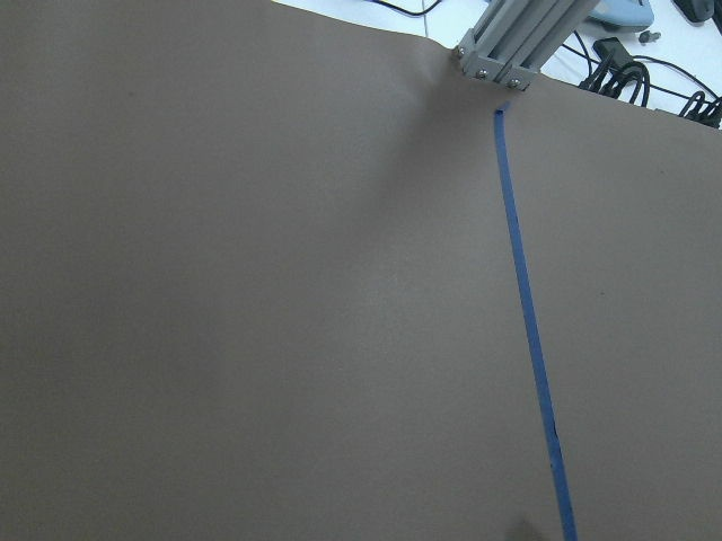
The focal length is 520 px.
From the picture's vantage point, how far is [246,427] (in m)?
0.276

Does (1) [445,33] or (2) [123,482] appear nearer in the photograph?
(2) [123,482]

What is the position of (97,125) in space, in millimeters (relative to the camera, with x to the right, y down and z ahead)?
(-158, -89, 314)

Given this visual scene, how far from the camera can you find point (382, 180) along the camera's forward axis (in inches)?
14.71

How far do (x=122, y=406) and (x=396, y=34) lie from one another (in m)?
0.353

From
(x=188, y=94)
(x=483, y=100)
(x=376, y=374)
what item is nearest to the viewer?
(x=376, y=374)

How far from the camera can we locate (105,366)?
26.4cm

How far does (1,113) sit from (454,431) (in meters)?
0.320

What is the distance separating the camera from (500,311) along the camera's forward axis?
36.5 centimetres

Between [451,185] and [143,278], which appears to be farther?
[451,185]

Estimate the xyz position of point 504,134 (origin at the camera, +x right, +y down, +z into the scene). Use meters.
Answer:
(0.120, -0.116, 0.438)

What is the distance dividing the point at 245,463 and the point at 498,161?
0.296m

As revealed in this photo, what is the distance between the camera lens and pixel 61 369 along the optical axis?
25.6cm

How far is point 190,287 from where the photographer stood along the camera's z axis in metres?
0.295

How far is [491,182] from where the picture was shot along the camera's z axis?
41.1 cm

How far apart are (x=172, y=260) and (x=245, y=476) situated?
124mm

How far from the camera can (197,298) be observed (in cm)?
29.4

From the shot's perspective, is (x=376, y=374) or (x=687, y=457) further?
(x=687, y=457)

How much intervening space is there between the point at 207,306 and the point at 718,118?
2.284ft

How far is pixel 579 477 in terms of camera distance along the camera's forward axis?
0.333 m

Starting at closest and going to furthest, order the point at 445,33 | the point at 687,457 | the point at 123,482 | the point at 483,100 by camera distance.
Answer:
the point at 123,482
the point at 687,457
the point at 483,100
the point at 445,33

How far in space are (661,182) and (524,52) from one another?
0.621 feet

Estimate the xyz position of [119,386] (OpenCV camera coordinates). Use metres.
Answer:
(-0.121, 0.056, 0.262)
